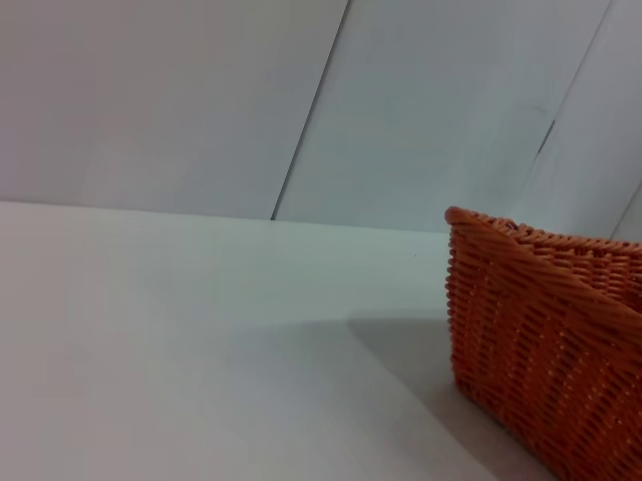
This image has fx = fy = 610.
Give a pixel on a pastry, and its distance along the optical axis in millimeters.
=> I can't see the pastry here.
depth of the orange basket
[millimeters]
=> 315 mm
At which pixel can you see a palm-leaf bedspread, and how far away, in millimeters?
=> The camera can't see the palm-leaf bedspread from here.
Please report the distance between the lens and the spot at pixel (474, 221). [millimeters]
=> 333 mm
